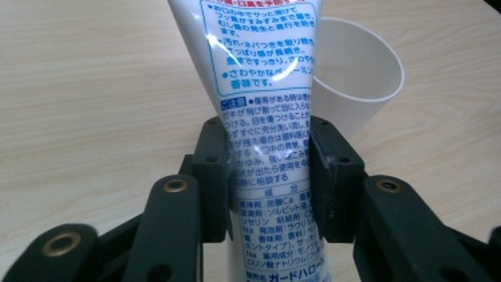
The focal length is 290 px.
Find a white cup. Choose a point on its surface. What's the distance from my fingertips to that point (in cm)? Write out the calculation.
Where the fingertips would meet: pixel (263, 140), depth ≈ 11.4 cm
White cup: pixel (359, 70), depth ≈ 22.6 cm
Ahead = object depth − fingertip depth = 22.6 − 11.4 = 11.2 cm
Right of the fingertips ≈ 8.5 cm
Down from the fingertips ≈ -4.7 cm
Straight-line distance = √(ahead² + right² + down²) = √(11.2² + 8.5² + (-4.7)²) = 14.8 cm
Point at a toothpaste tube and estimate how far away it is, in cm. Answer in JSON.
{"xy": [245, 3], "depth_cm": 9.3}
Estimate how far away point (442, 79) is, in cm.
34.8
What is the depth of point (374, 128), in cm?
28.7
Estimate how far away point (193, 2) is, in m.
0.09
